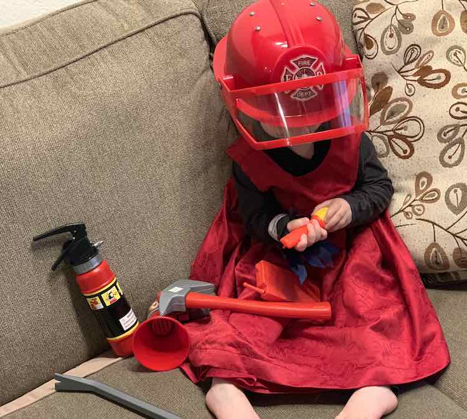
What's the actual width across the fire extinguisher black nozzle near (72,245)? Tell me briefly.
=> roughly 0.10 metres
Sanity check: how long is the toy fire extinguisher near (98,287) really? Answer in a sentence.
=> That's around 0.23 metres.
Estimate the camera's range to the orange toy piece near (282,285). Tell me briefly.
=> Close to 1.42 metres.
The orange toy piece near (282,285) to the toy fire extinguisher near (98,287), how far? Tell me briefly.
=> Roughly 0.30 metres in a straight line.
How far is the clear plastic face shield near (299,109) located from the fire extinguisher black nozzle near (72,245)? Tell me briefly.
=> Roughly 0.41 metres.
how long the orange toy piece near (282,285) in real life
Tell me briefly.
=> 0.13 metres.
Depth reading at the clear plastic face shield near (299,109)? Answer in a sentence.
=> It's 1.30 metres away.
